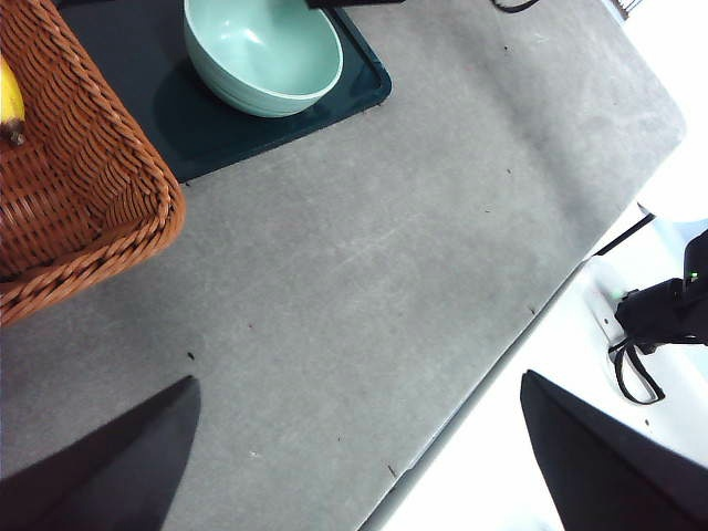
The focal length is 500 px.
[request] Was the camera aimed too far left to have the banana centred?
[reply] No.
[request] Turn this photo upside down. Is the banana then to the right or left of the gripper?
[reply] Right.
